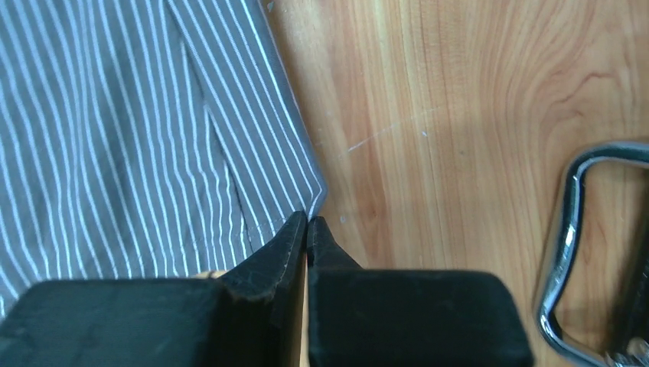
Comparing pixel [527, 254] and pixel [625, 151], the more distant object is pixel [527, 254].
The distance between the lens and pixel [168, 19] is fourteen centimetres.
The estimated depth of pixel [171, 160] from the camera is sixteen centimetres.
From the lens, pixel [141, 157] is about sixteen centimetres away.
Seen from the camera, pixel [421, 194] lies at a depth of sixteen centimetres.
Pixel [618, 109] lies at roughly fourteen centimetres from the camera.
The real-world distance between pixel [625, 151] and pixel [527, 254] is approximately six centimetres.
